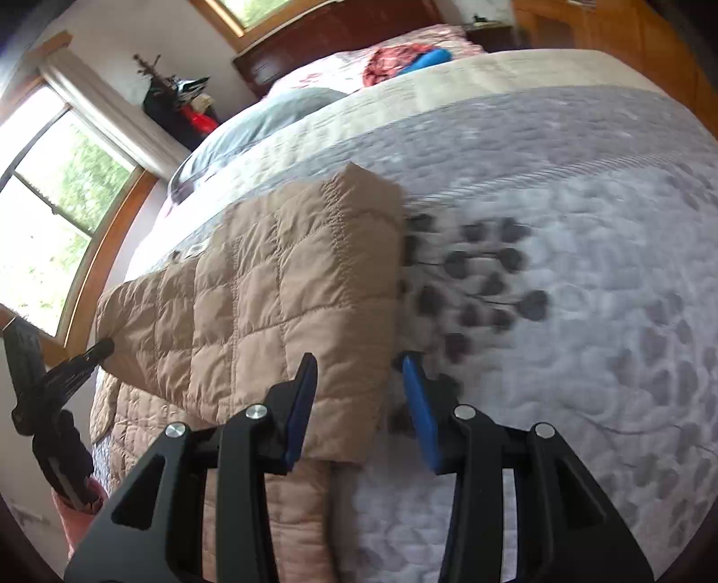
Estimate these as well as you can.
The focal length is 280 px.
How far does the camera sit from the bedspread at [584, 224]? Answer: 0.142 m.
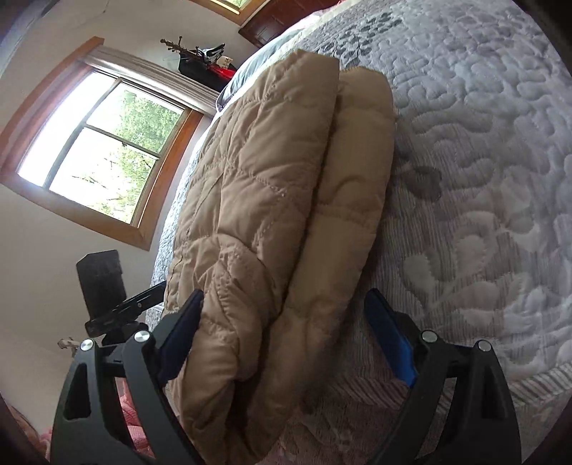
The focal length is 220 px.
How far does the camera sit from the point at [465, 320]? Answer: 0.074 m.
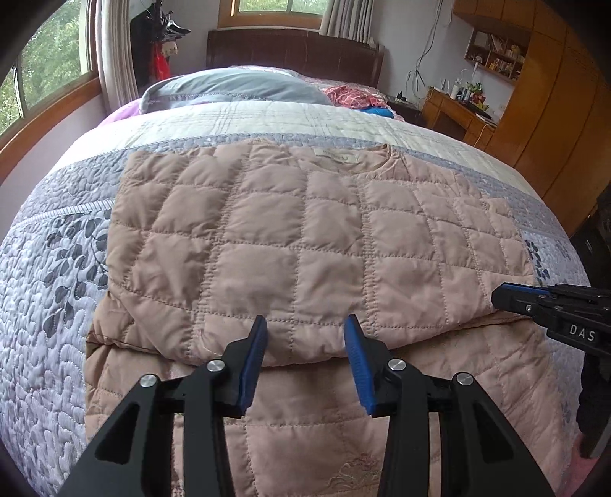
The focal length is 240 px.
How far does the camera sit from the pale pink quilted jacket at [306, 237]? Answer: 0.157 m.
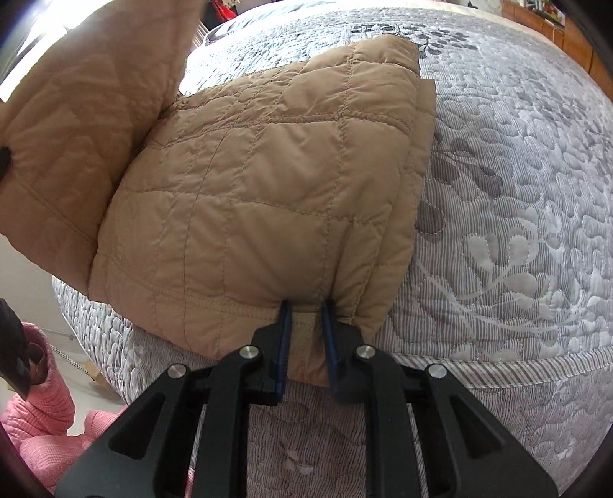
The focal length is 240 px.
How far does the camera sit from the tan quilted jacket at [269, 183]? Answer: 0.110 m.
